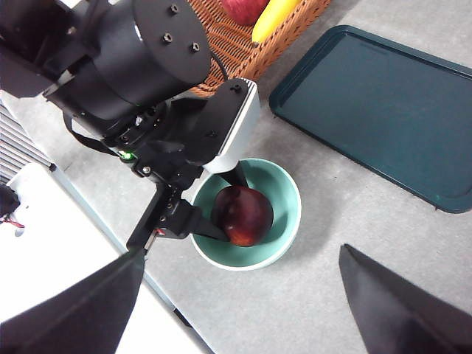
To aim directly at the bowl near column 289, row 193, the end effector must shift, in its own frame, down.
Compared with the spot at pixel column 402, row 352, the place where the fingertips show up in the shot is higher.
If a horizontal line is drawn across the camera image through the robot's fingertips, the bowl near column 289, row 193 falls above it.
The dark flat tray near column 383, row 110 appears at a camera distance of 39 centimetres.
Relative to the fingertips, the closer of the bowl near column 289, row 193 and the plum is the plum.
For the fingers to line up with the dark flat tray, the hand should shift 17 centimetres right.
